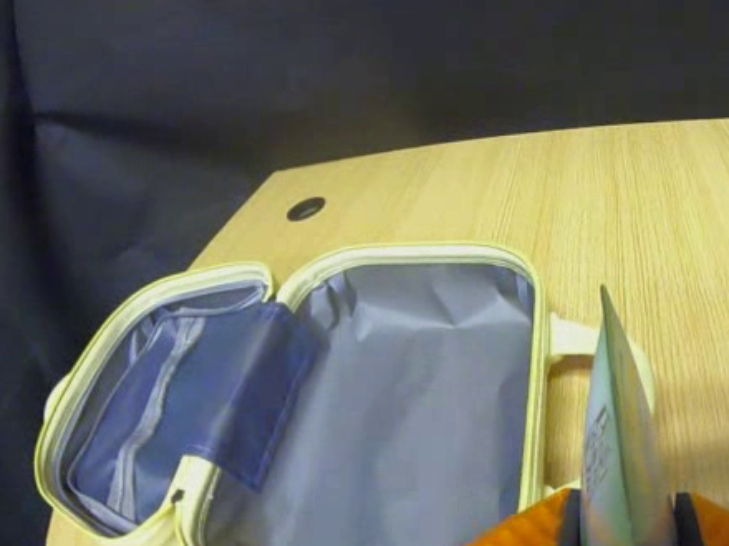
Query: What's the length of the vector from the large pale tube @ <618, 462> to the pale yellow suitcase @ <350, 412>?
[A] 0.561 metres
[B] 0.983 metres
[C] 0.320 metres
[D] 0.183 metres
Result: C
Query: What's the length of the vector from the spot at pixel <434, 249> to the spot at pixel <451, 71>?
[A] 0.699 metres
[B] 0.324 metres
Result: B
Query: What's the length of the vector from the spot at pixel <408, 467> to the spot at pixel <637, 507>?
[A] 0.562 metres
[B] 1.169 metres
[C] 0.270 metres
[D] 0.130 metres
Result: C
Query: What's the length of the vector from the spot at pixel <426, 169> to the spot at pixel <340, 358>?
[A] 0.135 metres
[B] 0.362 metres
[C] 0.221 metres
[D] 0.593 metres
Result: B
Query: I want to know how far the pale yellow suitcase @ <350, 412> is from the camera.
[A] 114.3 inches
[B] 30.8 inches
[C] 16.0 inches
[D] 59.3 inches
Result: C
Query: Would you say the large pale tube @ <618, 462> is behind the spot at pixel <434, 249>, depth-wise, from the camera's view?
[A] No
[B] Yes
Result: A
